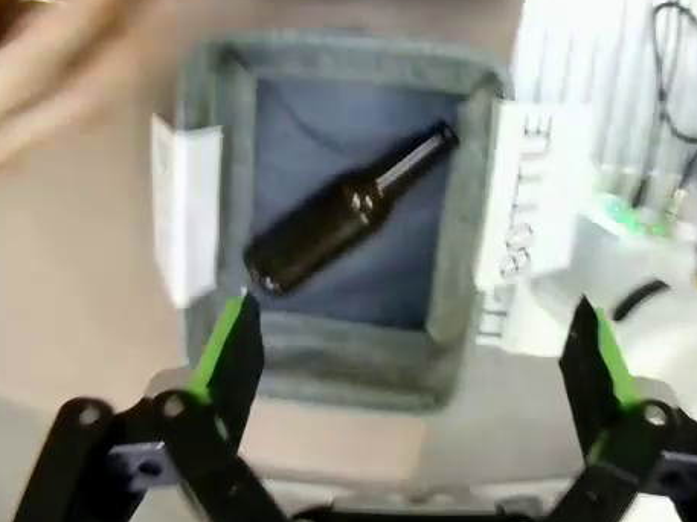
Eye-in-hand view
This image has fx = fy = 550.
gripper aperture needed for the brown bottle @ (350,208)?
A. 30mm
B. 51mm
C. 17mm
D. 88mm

B

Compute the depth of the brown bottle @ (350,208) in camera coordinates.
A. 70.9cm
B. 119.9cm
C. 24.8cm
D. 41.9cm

D

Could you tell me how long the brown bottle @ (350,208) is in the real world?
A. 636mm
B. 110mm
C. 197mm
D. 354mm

C

